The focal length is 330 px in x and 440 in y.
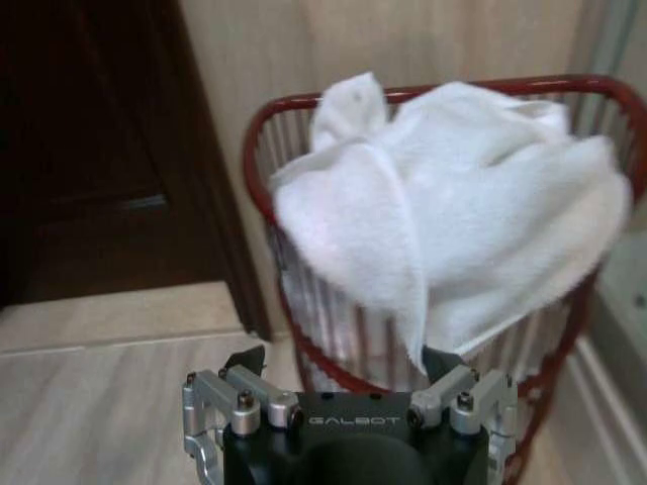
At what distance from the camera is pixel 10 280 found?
77.3 cm

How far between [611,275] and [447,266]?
37.5 centimetres

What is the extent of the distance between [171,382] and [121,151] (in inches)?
13.68

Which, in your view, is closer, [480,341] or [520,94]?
[480,341]

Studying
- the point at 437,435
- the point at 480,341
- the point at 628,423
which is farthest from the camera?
the point at 628,423

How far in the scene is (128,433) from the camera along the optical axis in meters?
0.608

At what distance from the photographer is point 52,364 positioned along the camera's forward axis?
739 millimetres

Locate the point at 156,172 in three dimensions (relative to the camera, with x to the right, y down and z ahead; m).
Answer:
(-0.327, -0.112, 0.623)

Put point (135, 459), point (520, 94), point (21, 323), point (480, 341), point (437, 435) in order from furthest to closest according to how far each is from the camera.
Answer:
point (21, 323) > point (135, 459) > point (520, 94) > point (480, 341) > point (437, 435)

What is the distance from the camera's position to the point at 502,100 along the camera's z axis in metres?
0.339

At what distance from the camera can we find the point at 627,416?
15.53 inches

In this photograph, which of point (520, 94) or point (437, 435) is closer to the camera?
point (437, 435)

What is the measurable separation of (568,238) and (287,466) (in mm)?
204

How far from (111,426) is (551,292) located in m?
0.728

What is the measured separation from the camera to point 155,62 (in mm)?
418

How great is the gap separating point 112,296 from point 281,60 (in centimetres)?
64.2

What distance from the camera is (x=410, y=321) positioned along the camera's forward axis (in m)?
0.236

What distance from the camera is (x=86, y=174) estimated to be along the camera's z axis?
63.1 centimetres

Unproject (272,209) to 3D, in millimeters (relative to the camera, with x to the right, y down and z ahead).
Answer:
(-47, -26, 280)

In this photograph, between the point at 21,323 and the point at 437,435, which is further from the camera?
the point at 21,323

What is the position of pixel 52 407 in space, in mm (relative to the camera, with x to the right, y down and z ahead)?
(-567, 243, 671)

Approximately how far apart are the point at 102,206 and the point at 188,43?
0.403 metres

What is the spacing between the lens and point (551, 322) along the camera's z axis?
28.4cm
